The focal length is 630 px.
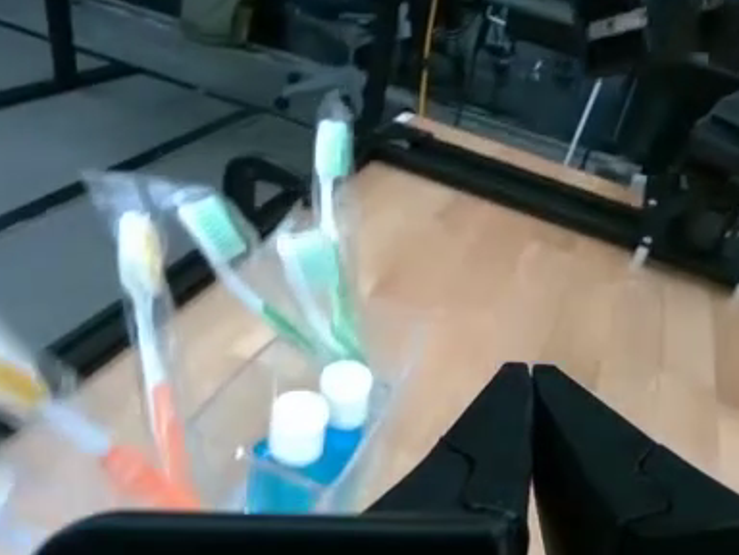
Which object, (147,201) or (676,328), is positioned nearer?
(147,201)

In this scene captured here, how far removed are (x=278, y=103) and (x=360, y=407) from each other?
306.1cm

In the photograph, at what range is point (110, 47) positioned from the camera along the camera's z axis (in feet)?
11.150

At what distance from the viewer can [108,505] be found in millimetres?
322

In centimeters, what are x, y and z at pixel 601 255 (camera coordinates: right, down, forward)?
(23.7, -2.3, 60.9)

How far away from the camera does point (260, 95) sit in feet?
10.589

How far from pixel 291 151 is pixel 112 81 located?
0.953 meters

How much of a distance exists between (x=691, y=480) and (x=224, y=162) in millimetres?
2618

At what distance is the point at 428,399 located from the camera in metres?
0.409

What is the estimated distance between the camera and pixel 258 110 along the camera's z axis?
3059mm

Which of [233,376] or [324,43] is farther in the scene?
[324,43]

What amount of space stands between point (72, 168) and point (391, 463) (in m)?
2.292

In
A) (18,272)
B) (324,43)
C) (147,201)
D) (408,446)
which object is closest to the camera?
(147,201)

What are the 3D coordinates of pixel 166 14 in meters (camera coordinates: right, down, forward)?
(-1.179, -1.556, 3.910)

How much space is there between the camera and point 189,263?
47.1 cm

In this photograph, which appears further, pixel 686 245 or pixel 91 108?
pixel 91 108

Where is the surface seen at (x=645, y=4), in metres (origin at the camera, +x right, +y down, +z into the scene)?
(0.167, -0.166, 0.357)

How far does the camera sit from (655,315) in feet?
1.752

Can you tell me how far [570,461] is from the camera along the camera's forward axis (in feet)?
0.234

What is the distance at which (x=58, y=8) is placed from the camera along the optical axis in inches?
111.54

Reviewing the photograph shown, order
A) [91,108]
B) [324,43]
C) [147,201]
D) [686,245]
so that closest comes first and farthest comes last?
[147,201], [686,245], [91,108], [324,43]

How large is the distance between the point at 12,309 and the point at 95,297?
18.3 centimetres

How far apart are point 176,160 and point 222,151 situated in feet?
0.665
